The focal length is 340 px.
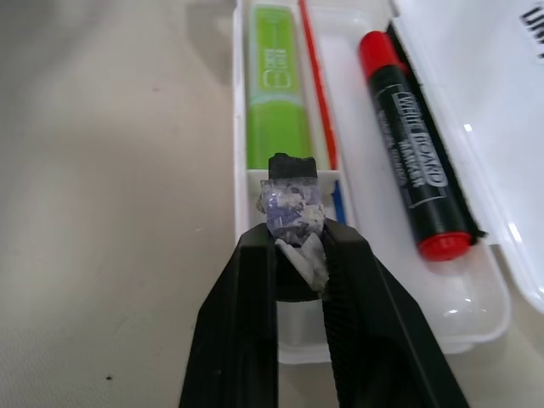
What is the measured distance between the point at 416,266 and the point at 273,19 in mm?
140

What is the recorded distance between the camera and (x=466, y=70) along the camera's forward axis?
0.15 meters

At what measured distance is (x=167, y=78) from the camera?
0.17 meters

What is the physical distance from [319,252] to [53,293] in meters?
0.10

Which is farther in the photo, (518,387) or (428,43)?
(428,43)

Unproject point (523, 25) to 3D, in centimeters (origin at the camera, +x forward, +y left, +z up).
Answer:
(13.8, -10.6, 7.4)

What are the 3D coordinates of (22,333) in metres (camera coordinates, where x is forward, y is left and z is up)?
(0.113, 0.084, -0.045)

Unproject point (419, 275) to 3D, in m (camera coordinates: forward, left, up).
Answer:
(0.129, -0.058, -0.028)

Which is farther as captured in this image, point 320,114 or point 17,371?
point 320,114

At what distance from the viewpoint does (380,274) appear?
0.224ft

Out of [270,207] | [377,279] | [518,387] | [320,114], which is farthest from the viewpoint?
[320,114]

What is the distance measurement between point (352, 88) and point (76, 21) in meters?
0.16

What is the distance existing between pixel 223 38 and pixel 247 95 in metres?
0.06

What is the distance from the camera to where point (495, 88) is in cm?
14.2

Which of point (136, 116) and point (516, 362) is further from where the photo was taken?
point (136, 116)

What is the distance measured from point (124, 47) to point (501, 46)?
0.597ft

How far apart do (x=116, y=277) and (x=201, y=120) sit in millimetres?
82

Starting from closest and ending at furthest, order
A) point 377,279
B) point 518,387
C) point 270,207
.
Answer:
1. point 377,279
2. point 270,207
3. point 518,387

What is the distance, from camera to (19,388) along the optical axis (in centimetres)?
10.5

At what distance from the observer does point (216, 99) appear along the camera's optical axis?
16.9cm

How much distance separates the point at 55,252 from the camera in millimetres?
126

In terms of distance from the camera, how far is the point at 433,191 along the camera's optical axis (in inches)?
5.07

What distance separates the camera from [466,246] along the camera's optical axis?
0.395 ft
